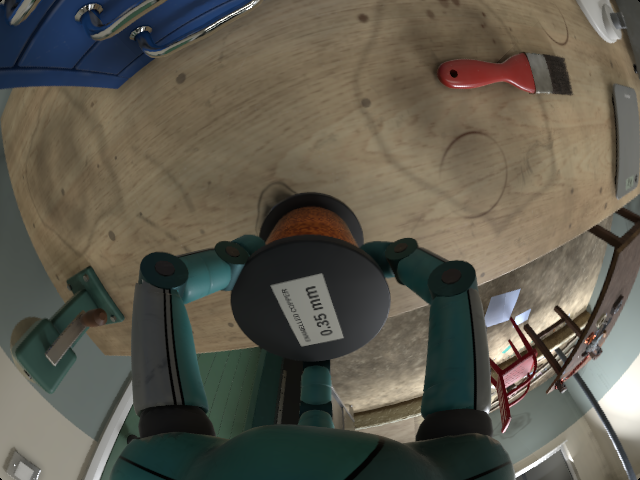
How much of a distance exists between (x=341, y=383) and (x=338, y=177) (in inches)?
79.96

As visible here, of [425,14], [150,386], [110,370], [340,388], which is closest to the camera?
[150,386]

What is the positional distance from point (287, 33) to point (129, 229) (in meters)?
0.28

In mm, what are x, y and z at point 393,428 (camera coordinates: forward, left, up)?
(2058, -838, -2149)

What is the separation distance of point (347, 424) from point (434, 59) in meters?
2.19

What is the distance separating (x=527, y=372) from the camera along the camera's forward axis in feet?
4.19

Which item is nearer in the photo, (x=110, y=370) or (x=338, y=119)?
(x=338, y=119)

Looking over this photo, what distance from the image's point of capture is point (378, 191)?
0.22 meters

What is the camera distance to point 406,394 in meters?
1.93

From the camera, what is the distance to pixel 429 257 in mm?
91

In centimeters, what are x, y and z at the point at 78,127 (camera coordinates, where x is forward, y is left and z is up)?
(17.4, 31.7, 14.8)

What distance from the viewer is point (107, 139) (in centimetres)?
18.7

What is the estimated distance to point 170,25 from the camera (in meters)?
0.12

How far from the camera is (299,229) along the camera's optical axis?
0.416ft

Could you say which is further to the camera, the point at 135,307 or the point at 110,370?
the point at 110,370

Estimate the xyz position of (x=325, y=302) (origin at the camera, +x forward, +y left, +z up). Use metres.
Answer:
(0.110, -0.003, -0.029)

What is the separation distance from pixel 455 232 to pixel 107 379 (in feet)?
3.19

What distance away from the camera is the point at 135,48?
0.12 metres

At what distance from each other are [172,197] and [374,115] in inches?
8.62

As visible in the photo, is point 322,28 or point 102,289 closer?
point 322,28

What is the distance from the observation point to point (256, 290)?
0.348 feet

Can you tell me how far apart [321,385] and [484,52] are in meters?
0.33

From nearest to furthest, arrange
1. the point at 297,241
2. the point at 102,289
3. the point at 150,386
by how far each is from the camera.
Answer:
1. the point at 150,386
2. the point at 297,241
3. the point at 102,289
